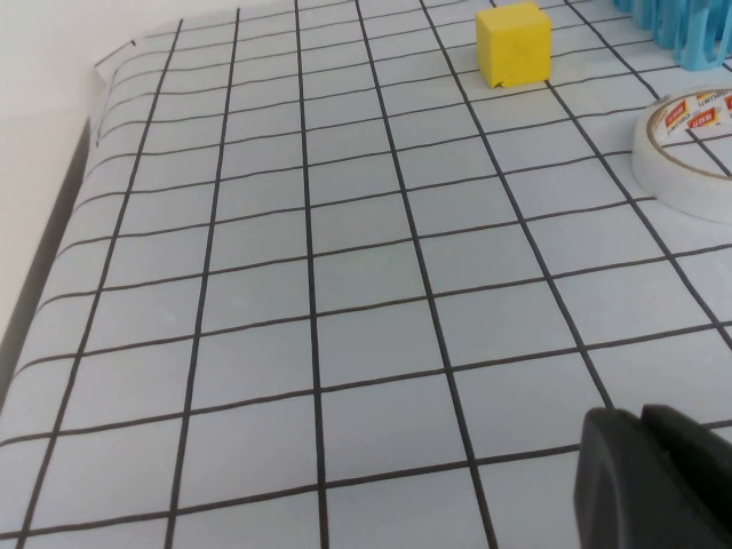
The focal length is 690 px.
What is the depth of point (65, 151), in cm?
58.1
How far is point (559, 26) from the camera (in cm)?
49.3
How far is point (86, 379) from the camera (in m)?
0.282
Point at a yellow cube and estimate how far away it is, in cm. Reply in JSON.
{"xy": [514, 42], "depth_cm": 41.3}
